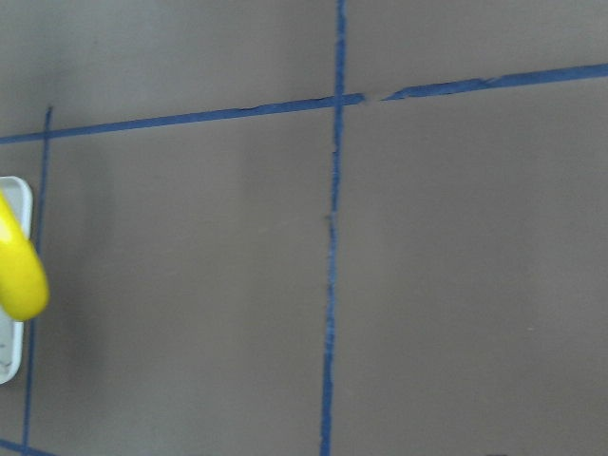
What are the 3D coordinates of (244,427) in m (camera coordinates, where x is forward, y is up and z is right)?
(0.433, -0.198, -0.060)

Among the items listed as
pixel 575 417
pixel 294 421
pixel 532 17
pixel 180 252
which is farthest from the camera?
pixel 180 252

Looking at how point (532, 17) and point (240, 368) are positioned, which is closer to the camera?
point (532, 17)

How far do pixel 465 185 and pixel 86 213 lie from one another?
1.425ft

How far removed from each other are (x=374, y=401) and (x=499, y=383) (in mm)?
104

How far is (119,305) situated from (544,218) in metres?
0.44

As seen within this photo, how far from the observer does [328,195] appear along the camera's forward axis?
412 mm

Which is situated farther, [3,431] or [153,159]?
[3,431]

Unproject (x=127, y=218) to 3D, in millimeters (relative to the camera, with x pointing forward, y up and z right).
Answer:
(509, 10, -205)

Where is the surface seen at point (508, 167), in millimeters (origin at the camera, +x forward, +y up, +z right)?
(353, 47, 163)

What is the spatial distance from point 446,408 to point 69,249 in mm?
462

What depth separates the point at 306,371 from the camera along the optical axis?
410 mm

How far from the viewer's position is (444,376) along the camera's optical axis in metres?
0.36

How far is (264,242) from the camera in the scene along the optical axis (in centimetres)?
43.6

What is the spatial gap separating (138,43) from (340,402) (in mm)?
457

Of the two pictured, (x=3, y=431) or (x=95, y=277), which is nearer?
(x=95, y=277)

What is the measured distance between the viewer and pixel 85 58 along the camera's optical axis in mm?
554

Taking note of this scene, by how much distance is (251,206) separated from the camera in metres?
0.44

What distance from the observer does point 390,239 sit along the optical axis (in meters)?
0.39

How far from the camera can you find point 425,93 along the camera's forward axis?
15.06 inches

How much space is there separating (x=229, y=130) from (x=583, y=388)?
1.266 feet

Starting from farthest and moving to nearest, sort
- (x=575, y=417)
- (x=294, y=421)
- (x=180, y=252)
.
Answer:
1. (x=180, y=252)
2. (x=294, y=421)
3. (x=575, y=417)

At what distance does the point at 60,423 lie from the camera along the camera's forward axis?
0.53 m
